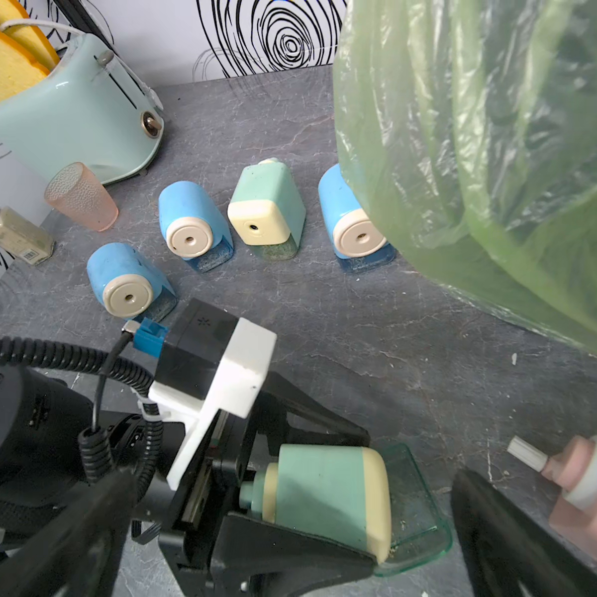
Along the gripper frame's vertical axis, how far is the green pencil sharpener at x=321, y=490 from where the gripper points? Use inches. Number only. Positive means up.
-2.9
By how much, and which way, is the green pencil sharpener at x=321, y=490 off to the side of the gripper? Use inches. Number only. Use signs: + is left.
-0.5
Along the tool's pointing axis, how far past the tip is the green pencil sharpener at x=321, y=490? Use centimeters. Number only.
5.1
